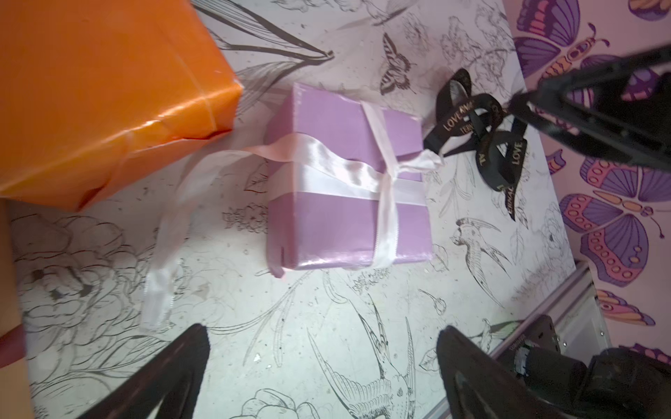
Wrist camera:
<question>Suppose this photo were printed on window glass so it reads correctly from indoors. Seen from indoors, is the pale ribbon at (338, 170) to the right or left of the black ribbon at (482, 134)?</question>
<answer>left</answer>
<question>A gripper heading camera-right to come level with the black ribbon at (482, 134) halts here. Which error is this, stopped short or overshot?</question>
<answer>stopped short</answer>
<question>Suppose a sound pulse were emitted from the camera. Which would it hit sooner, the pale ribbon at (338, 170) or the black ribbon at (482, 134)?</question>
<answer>the pale ribbon</answer>
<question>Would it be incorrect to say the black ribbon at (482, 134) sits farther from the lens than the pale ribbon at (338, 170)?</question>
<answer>no</answer>
